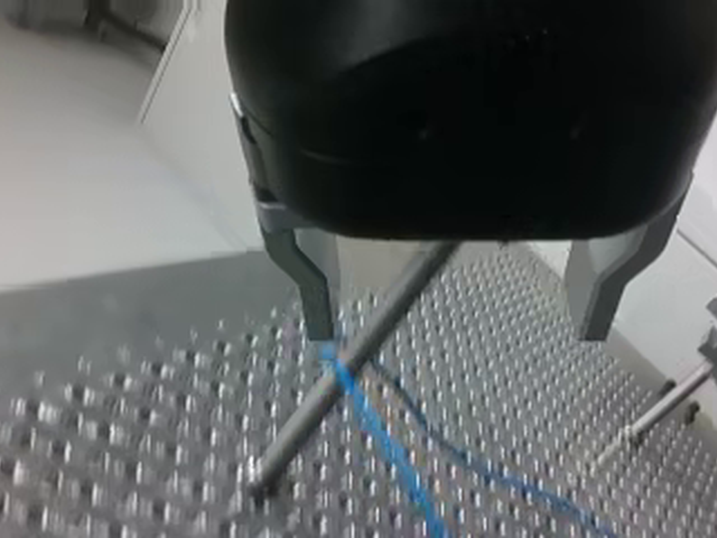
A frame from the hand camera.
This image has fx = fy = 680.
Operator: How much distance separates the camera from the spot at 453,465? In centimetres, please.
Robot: Close to 39.0 centimetres.
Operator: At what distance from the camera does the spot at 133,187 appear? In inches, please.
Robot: Roughly 63.3 inches.
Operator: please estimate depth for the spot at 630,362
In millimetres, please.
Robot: Around 642 millimetres.
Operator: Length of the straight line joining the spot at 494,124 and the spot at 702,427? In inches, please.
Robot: About 25.3 inches apart.
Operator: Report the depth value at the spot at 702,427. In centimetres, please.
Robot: Around 61.9 centimetres.
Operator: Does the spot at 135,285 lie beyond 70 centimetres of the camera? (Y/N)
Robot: N.
